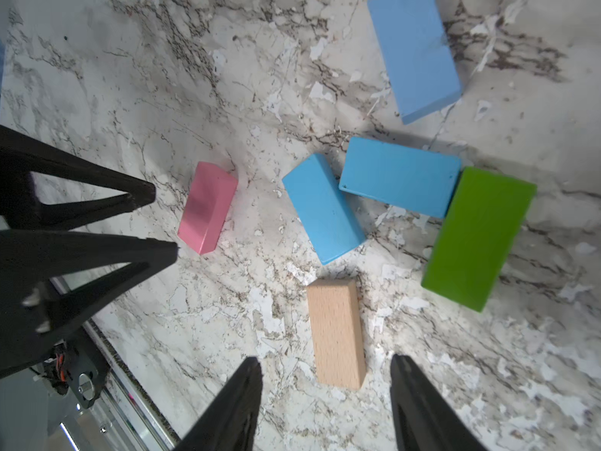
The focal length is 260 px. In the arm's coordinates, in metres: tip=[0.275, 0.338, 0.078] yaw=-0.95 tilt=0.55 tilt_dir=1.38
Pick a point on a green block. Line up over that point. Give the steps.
Green block: pixel (492, 199)
Where the gripper would land: (367, 304)
Offset right in the image ≈ 0.061 m
Offset up in the image ≈ 0.062 m
Image right, in the arm's axes = (cos(yaw), sin(yaw)) = (cos(-0.95), sin(-0.95)) = (0.582, -0.813)
Image up, in the arm's axes = (-sin(yaw), cos(yaw)) = (0.813, 0.582)
Move = offset right · image right + offset up · image up = 0.061 · (0.582, -0.813) + 0.062 · (0.813, 0.582) = (0.086, -0.014) m
Goal = tip + move = (0.275, 0.338) + (0.086, -0.014) = (0.361, 0.324) m
Distance to move = √(0.086² + (-0.014)²) = 0.087 m
Lined up before moving (within 0.02 m)? 0.087 ≥ 0.02, so no
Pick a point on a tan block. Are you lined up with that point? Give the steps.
Tan block: pixel (332, 294)
Where the gripper would land: (367, 304)
Offset right in the image ≈ -0.019 m
Offset up in the image ≈ 0.008 m
Image right, in the arm's axes = (cos(yaw), sin(yaw)) = (cos(-0.95), sin(-0.95)) = (0.582, -0.813)
Image up, in the arm's axes = (-sin(yaw), cos(yaw)) = (0.813, 0.582)
Move = offset right · image right + offset up · image up = -0.019 · (0.582, -0.813) + 0.008 · (0.813, 0.582) = (-0.005, 0.020) m
Goal = tip + move = (0.275, 0.338) + (-0.005, 0.020) = (0.270, 0.358) m
Distance to move = √((-0.005)² + 0.020²) = 0.021 m
Lined up (within 0.02 m)? 0.021 ≥ 0.02, so no
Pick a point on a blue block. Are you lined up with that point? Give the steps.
Blue block: pixel (406, 177)
Where the gripper would land: (367, 304)
Offset right in the image ≈ 0.022 m
Offset up in the image ≈ 0.073 m
Image right, in the arm's axes = (cos(yaw), sin(yaw)) = (cos(-0.95), sin(-0.95)) = (0.582, -0.813)
Image up, in the arm's axes = (-sin(yaw), cos(yaw)) = (0.813, 0.582)
Move = offset right · image right + offset up · image up = 0.022 · (0.582, -0.813) + 0.073 · (0.813, 0.582) = (0.072, 0.025) m
Goal = tip + move = (0.275, 0.338) + (0.072, 0.025) = (0.347, 0.363) m
Distance to move = √(0.072² + 0.025²) = 0.076 m
Lined up (within 0.02 m)? 0.076 ≥ 0.02, so no
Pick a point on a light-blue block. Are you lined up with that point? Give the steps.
Light-blue block: pixel (327, 216)
Where the gripper would land: (367, 304)
Offset right in the image ≈ -0.022 m
Offset up in the image ≈ 0.052 m
Image right, in the arm's axes = (cos(yaw), sin(yaw)) = (cos(-0.95), sin(-0.95)) = (0.582, -0.813)
Image up, in the arm's axes = (-sin(yaw), cos(yaw)) = (0.813, 0.582)
Move = offset right · image right + offset up · image up = -0.022 · (0.582, -0.813) + 0.052 · (0.813, 0.582) = (0.029, 0.048) m
Goal = tip + move = (0.275, 0.338) + (0.029, 0.048) = (0.304, 0.386) m
Distance to move = √(0.029² + 0.048²) = 0.056 m
Lined up (within 0.02 m)? 0.056 ≥ 0.02, so no
